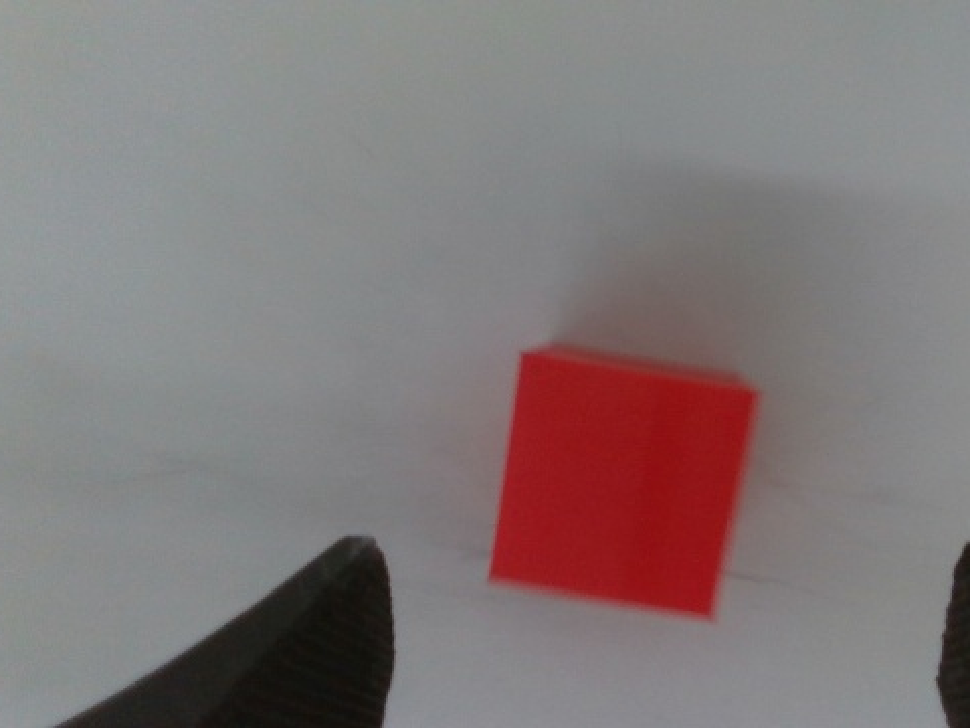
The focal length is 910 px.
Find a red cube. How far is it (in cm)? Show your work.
Pixel: (629, 431)
Opposite edges: (600, 597), (641, 362)
Size in pixels = √((641 − 600)² + (597 − 362)²) = 239 px
Real size ≈ 4.8 cm
Distance = focal length × real size ÷ size in pixels = 910 × 4.8 ÷ 239 = 18.3 cm
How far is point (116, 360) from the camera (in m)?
0.252
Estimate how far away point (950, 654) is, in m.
0.116
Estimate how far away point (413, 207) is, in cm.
24.5
